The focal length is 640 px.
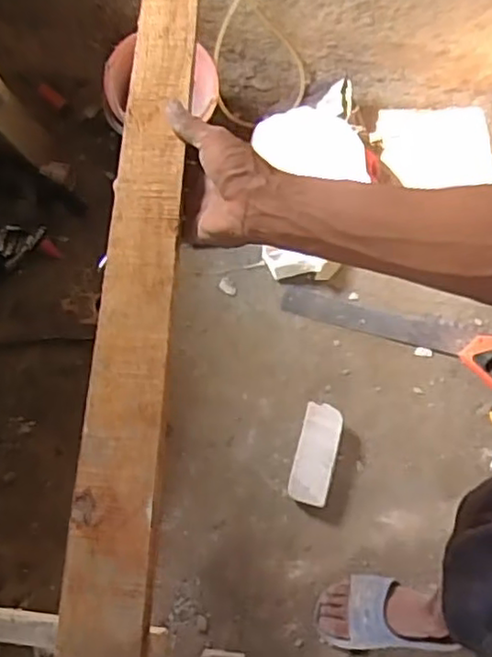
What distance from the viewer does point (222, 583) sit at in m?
1.257

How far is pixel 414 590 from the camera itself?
1.272 metres

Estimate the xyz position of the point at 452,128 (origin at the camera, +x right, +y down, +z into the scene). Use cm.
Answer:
(53.9, -52.5, 172.6)

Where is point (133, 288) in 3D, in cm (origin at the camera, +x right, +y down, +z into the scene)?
(-8.8, -3.1, 49.6)

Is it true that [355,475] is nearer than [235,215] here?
No

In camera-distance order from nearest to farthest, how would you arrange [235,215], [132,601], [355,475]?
[132,601] → [235,215] → [355,475]

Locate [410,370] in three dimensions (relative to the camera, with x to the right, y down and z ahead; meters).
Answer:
(0.358, 0.092, 1.446)

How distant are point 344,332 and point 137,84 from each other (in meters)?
0.983

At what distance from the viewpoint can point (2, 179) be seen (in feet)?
4.777

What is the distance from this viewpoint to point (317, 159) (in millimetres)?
1625

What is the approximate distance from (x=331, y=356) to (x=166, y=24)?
962 mm

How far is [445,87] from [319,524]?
3.801 ft

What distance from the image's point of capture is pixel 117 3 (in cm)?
160.1

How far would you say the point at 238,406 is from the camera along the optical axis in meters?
1.400

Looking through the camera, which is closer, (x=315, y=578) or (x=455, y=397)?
(x=315, y=578)

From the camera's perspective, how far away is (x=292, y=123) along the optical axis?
1593 millimetres

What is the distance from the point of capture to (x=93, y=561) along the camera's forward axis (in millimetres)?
421

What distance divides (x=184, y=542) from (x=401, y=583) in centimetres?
42.4

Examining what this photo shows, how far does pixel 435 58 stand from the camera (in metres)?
1.641

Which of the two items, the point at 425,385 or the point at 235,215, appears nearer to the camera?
the point at 235,215

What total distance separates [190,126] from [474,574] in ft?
1.612

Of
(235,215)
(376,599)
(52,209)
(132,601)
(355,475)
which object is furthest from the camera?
(52,209)

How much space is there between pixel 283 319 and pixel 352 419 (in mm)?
274
